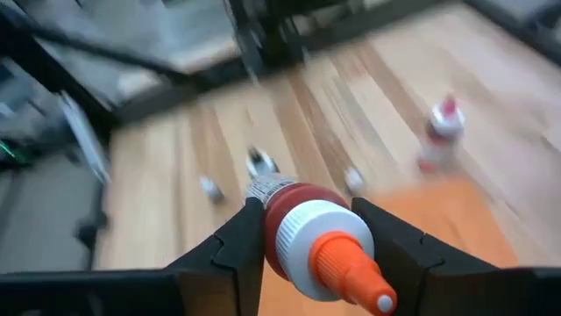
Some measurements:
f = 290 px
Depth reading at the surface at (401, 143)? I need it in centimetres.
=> The distance from the camera to the surface at (401, 143) is 40.0cm.
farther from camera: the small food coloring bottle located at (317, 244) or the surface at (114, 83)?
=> Between the surface at (114, 83) and the small food coloring bottle located at (317, 244), the one that lies farther from the camera is the surface at (114, 83).
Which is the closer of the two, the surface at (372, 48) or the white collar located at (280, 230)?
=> Between the surface at (372, 48) and the white collar located at (280, 230), the one that comes first in depth is the white collar located at (280, 230).
